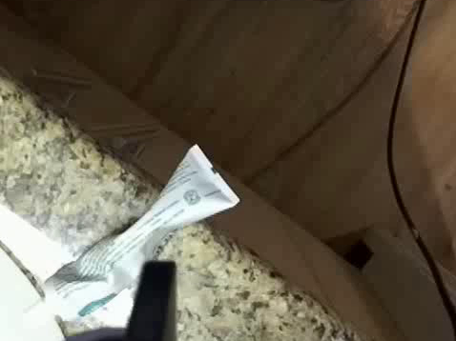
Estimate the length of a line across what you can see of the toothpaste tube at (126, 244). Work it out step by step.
Real size ≈ 14.1 cm
Opposite edges: (50, 305), (217, 173)
Size in pixels = √((217 - 50)² + (305 - 173)²) = 213 px
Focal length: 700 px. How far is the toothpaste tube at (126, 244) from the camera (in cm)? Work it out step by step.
Depth = focal length × real size / size in pixels = 700 × 14.1 / 213 = 46.3 cm
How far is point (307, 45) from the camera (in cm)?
134.9
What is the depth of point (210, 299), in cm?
48.2
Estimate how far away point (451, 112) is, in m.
1.35
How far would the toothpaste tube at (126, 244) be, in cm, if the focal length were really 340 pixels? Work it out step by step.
Depth = focal length × real size / size in pixels = 340 × 14.1 / 213 = 22.5 cm
